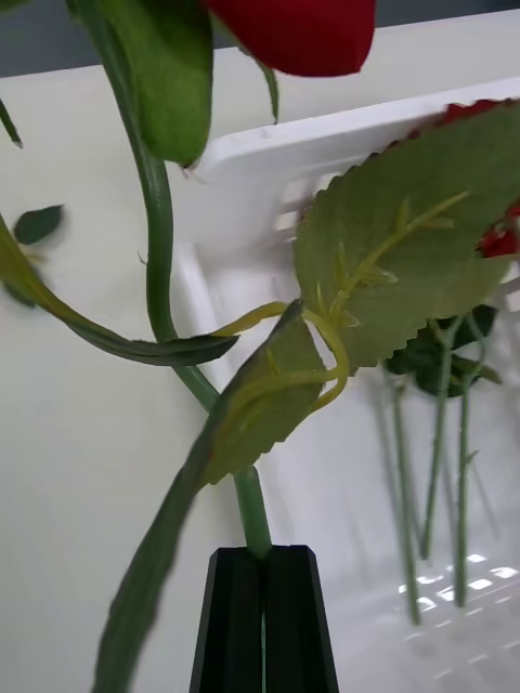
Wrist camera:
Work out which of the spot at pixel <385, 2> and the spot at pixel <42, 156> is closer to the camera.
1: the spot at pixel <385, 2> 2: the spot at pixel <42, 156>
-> 2
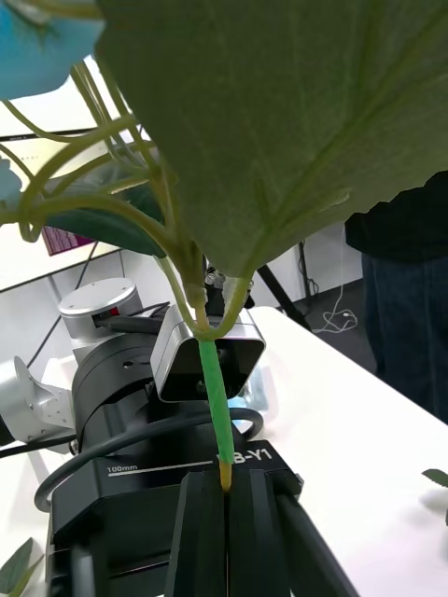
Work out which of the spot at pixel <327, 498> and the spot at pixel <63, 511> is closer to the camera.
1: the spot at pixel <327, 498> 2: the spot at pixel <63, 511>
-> 2
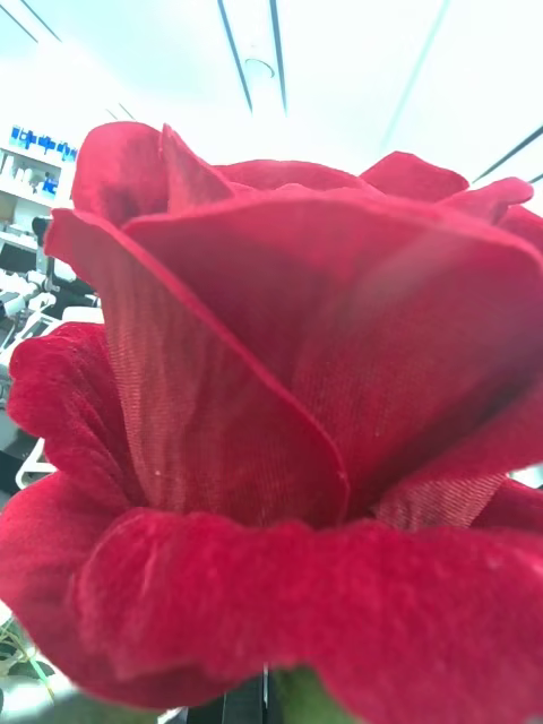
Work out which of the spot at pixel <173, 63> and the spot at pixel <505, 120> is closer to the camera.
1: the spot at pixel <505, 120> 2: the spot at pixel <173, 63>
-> 1
